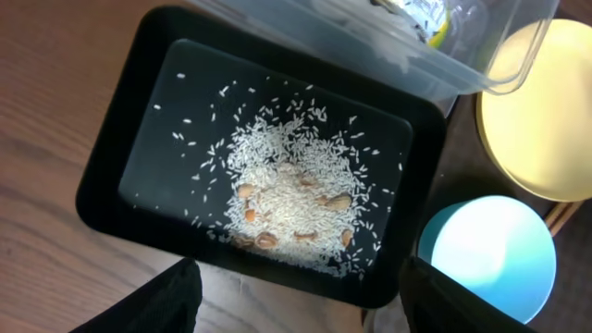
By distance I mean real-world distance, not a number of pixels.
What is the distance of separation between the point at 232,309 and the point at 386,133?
0.222 meters

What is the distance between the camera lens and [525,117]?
0.314 metres

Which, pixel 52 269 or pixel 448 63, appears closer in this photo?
pixel 448 63

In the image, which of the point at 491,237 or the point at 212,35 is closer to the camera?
the point at 212,35

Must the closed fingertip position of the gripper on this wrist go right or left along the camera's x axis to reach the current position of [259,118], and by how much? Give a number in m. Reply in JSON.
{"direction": "left", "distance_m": 0.035}

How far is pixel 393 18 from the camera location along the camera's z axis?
28.2cm

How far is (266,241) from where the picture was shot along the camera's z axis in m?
0.272

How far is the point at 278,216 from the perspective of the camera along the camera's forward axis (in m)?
0.271

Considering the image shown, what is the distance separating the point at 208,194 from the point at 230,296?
0.097 m

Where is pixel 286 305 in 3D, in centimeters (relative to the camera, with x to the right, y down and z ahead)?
(-1.1, 13.1, 28.4)

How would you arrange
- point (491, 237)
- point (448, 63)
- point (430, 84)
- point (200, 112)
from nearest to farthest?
point (448, 63), point (430, 84), point (200, 112), point (491, 237)

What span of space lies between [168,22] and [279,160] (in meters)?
0.151

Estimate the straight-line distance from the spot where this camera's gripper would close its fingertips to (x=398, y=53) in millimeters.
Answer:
183

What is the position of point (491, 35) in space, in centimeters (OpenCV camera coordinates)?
(17.7, -12.0, 27.2)

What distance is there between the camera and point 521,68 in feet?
0.667

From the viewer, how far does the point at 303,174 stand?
281 mm

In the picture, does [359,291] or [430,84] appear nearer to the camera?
[430,84]

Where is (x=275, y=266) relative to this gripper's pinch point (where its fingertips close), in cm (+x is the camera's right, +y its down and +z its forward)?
(-2.0, 5.7, 17.8)

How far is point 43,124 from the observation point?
0.259 meters

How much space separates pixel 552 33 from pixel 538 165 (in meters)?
0.137

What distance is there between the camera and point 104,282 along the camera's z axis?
0.264 metres

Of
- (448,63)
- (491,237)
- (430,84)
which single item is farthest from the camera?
(491,237)

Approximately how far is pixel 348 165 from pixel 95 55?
25.0 cm

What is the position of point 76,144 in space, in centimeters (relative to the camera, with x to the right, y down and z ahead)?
(-19.6, -2.0, 26.2)

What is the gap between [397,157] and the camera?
0.297m

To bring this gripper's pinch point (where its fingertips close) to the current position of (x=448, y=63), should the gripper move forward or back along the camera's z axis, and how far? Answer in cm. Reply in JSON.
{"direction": "forward", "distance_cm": 10.4}

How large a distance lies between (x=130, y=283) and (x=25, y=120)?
16.9cm
